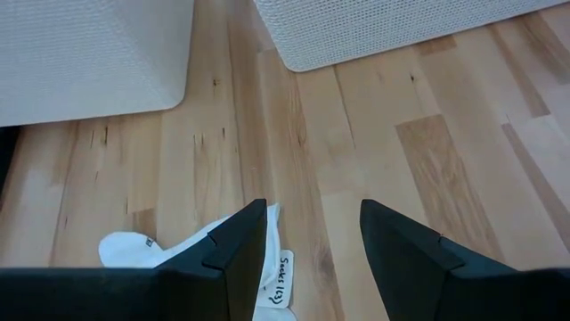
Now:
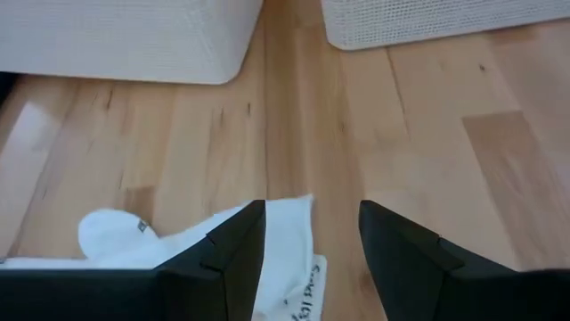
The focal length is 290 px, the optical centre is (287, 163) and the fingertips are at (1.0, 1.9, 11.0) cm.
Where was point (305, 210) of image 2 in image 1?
[273, 214]
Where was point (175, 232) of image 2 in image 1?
[176, 244]
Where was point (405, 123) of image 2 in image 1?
[351, 133]
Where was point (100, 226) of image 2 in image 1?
[116, 247]
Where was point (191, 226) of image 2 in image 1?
[188, 237]
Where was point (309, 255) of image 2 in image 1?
[277, 250]
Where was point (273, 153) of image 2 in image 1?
[246, 169]
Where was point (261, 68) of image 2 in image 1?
[231, 95]
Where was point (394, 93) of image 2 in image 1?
[341, 107]
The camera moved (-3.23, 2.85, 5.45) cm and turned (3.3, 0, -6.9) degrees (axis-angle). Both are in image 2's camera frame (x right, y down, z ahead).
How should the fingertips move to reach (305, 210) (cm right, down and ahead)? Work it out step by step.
In image 1: (273, 214)
Lens distortion: small
With the camera's turn undone = (273, 214) rotated by (-3.3, 0, 6.9) degrees = (266, 229)
Disparity in x = 266 - 305 = -39 px
Pixels from centre = 266 - 287 = -21 px
Depth = (focal length × move right - pixels from centre × move ahead) / disparity = (290 × (-3.23) - (-21) × 5.45) / (-39) = (-936.7 - (-114.45)) / (-39) = -822.25 / (-39) = 21.1 cm
Right of the camera = (x - centre x) × depth / focal length = (305 - 287) × 21.1 / 290 = 1.3 cm
Down from the camera = (y - centre y) × depth / focal length = (210 - 163) × 21.1 / 290 = 3.4 cm
From the fingertips = (right, down, depth) - fingertips = (1.3, 3.4, 21.1) - (1.0, 1.9, 11.0) = (0.3, 1.5, 10.1) cm
Between the fingers? no
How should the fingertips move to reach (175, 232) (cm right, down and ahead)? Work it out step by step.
In image 1: (176, 244)
Lens distortion: small
With the camera's turn undone = (176, 244) rotated by (-3.3, 0, 6.9) degrees = (164, 248)
Disparity in y = 248 - 232 = 16 px
Pixels from centre = 248 - 163 = 85 px
Depth = (focal length × move down - pixels from centre × move ahead) / disparity = (290 × 2.85 - 85 × 5.45) / 16 = (826.5 - 463.25) / 16 = 363.25 / 16 = 22.7 cm
Right of the camera = (x - centre x) × depth / focal length = (175 - 287) × 22.7 / 290 = -8.8 cm
Down from the camera = (y - centre y) × depth / focal length = (232 - 163) × 22.7 / 290 = 5.4 cm
From the fingertips = (right, down, depth) - fingertips = (-8.8, 5.4, 22.7) - (1.0, 1.9, 11.0) = (-9.8, 3.5, 11.7) cm
Between the fingers? no
